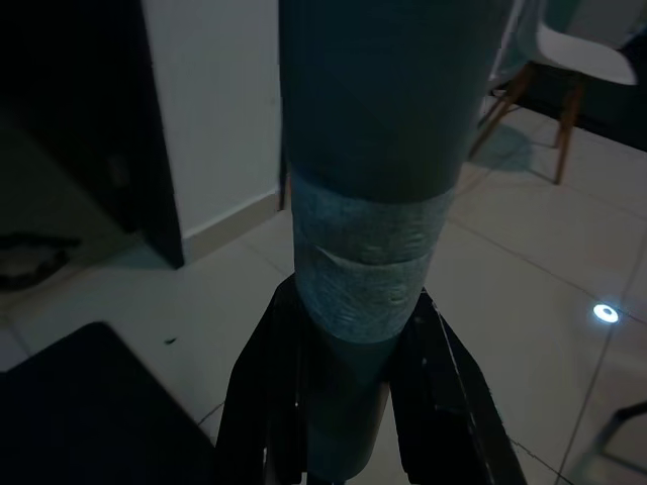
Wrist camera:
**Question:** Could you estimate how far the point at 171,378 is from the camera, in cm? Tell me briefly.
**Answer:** Looks like 83.0 centimetres.

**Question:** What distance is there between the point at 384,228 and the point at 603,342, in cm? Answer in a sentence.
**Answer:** My estimate is 122.1 centimetres.

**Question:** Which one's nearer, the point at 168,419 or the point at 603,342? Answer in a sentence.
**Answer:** The point at 168,419 sits closer.

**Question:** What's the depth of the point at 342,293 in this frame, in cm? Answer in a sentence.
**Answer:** The depth is 6.3 centimetres.

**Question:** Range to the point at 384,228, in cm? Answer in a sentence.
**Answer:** The depth is 5.6 centimetres.

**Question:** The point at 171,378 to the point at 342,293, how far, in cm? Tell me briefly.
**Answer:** About 87.3 centimetres, straight-line.

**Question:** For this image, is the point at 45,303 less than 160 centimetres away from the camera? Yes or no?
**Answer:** Yes

